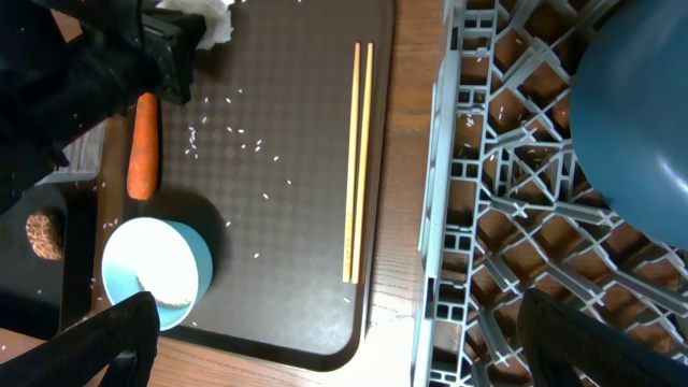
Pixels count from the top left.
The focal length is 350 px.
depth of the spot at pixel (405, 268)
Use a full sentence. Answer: Looking through the camera, the spot at pixel (405, 268) is about 13.7 inches away.
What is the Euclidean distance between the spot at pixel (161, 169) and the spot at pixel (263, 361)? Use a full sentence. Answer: Taking depth into account, the spot at pixel (161, 169) and the spot at pixel (263, 361) are 9.7 inches apart.
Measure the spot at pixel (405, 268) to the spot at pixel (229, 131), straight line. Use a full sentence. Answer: The Euclidean distance from the spot at pixel (405, 268) to the spot at pixel (229, 131) measures 9.4 inches.
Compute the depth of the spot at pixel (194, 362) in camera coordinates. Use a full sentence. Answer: The spot at pixel (194, 362) lies at roughly 16.3 inches from the camera.
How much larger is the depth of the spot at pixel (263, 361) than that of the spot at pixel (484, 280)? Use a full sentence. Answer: With the spot at pixel (484, 280) set to zero depth, the spot at pixel (263, 361) sits at 2.0 inches.
